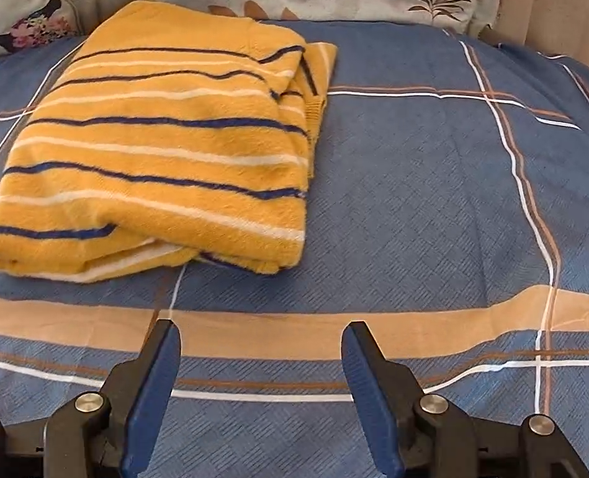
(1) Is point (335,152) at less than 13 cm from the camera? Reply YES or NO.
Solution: NO.
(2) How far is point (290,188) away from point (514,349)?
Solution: Around 14.5 cm.
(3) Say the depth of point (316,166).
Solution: Around 25.5 cm.
